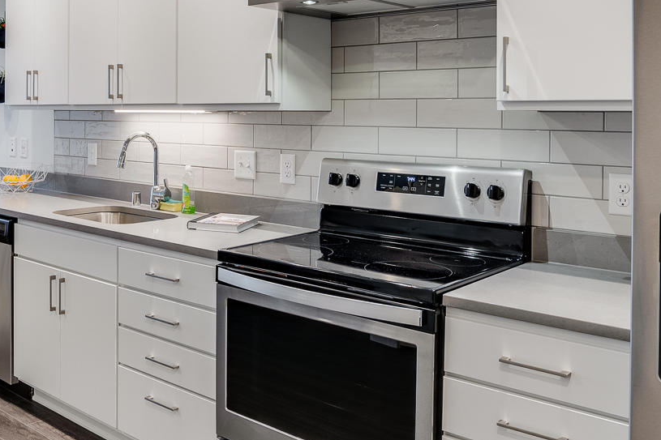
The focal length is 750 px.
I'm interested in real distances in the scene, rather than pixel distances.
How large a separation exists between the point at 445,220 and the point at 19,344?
77.7 inches

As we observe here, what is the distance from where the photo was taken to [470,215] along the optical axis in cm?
252

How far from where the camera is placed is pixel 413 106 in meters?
2.69

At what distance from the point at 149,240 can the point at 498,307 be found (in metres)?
1.22

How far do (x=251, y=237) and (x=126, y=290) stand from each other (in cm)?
51

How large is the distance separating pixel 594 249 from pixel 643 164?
866 mm

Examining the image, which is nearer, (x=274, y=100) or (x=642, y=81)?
(x=642, y=81)

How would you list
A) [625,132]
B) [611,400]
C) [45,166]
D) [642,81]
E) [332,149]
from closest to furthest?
[642,81]
[611,400]
[625,132]
[332,149]
[45,166]

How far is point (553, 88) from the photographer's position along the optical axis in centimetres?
209

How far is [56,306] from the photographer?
120 inches

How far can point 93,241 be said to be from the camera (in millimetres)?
2857

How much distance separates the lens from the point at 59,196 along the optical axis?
3.79 m

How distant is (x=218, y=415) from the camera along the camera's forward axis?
252 centimetres

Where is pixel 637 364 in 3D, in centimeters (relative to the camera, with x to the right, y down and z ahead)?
(56, 26, 165)

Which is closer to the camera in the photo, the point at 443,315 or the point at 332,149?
the point at 443,315

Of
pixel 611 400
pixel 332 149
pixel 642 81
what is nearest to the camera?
pixel 642 81

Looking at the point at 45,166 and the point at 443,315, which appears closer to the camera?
the point at 443,315

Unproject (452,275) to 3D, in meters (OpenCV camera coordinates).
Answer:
(0.32, 0.14, 2.25)

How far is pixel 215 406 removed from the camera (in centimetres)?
254

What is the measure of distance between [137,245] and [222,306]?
48 centimetres

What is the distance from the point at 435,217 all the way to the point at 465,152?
234 mm

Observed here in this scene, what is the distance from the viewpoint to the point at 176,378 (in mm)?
2644

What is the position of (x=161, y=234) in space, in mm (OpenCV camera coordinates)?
(-614, 55, 2696)
